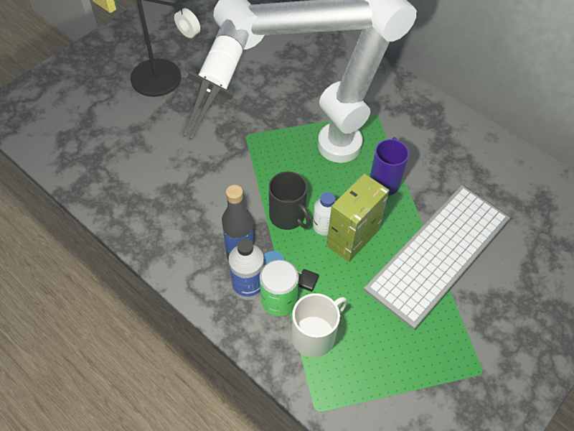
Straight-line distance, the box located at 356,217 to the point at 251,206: 0.29 m.
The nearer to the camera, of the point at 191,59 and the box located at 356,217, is the box located at 356,217.
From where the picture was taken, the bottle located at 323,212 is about 1.30 m away.
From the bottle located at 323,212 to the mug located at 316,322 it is 0.23 m.
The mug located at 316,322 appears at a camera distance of 1.24 m.
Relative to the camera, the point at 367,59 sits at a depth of 1.26 m.
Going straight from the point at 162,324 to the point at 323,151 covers 1.04 m.
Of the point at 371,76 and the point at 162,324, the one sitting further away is the point at 162,324.
